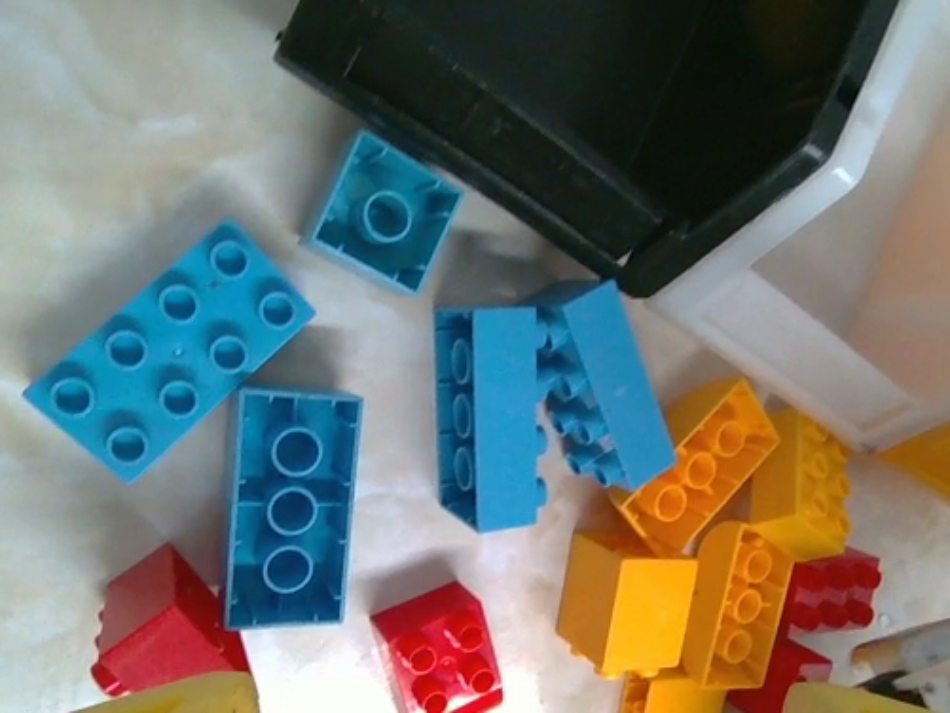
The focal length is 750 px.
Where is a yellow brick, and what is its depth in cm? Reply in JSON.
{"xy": [624, 607], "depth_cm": 24.1}
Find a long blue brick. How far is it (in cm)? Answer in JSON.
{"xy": [298, 437], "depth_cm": 19.8}
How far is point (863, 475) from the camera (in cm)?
32.9
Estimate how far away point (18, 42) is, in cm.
17.3
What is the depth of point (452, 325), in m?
0.225
